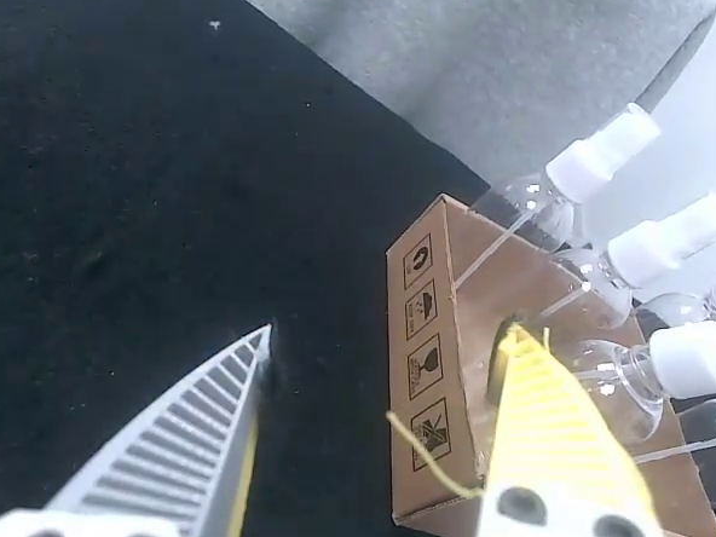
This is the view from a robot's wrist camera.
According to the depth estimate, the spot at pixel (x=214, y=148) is 11.9 inches from the camera.
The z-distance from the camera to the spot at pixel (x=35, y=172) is 9.0 inches.
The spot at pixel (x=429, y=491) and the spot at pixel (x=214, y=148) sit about 8.2 inches from each other.
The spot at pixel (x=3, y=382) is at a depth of 6.9 inches.
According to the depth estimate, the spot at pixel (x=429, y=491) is 8.1 inches from the camera.
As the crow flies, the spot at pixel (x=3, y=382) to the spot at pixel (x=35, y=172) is 3.8 inches.
